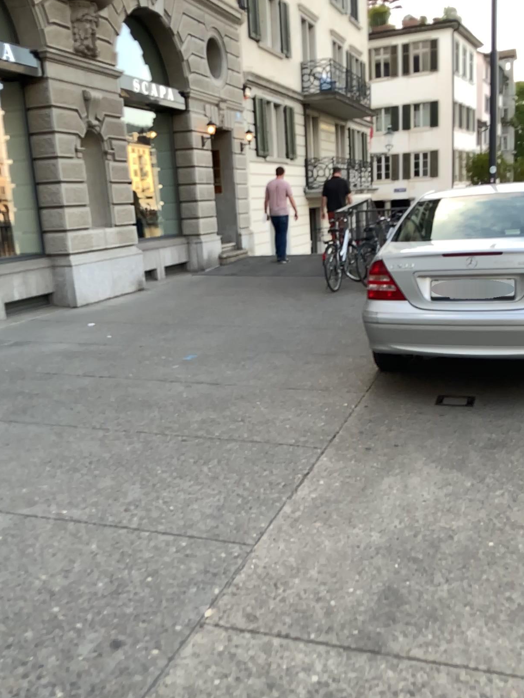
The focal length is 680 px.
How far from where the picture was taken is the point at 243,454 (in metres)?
3.84

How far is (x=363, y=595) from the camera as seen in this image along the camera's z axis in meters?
2.43

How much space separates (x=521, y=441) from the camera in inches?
151

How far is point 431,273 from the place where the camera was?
14.4ft

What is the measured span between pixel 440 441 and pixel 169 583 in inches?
76.2

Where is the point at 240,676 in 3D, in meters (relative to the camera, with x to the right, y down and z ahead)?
(-0.06, 0.99, 2.07)

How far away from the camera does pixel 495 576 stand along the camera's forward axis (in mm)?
2501

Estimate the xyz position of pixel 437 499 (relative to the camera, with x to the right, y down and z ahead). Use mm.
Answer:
(814, 697, 3159)

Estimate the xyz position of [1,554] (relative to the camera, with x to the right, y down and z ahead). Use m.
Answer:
(-1.08, 0.86, 2.87)

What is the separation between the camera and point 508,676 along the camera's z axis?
78.6 inches

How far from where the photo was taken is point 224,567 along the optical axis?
105 inches

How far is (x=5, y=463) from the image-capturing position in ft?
12.6

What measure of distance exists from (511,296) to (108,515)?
275 centimetres

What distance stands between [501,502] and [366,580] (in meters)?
0.91

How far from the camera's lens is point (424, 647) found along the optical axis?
7.03 ft

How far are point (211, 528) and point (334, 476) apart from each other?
0.78 meters
